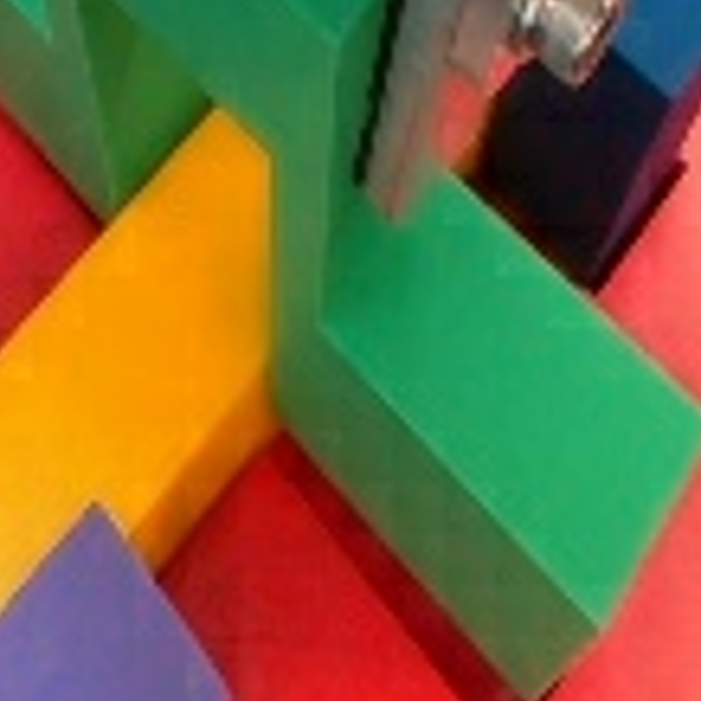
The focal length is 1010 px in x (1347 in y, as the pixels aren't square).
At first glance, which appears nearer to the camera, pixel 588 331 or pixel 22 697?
pixel 22 697

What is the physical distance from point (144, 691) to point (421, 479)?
5.5 centimetres

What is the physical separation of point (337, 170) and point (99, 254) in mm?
70

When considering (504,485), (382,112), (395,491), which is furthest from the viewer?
(395,491)

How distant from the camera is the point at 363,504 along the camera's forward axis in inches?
7.95

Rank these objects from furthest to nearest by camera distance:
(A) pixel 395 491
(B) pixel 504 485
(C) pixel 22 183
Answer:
(C) pixel 22 183, (A) pixel 395 491, (B) pixel 504 485

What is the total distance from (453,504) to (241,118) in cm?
6.0

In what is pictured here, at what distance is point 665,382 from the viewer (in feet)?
0.560

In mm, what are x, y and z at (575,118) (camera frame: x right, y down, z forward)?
(42, -33, 196)

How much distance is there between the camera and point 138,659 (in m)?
0.143

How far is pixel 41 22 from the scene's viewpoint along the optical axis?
18.4 centimetres

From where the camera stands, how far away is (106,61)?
0.178 metres

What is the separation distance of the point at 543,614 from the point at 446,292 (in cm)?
4.0

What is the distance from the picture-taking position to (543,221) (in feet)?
0.734

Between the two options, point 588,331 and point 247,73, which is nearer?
point 247,73

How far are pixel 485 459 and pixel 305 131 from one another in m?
0.054

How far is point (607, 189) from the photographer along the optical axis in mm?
201

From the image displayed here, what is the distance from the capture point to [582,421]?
16.8 cm

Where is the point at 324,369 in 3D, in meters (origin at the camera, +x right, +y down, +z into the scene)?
(-0.005, 0.002, 0.177)

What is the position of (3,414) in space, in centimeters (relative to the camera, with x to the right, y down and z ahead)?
(-6.3, 0.9, 17.9)

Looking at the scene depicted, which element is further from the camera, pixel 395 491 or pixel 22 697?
pixel 395 491

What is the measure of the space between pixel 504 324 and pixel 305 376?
0.037 meters

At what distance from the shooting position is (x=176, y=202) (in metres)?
0.194
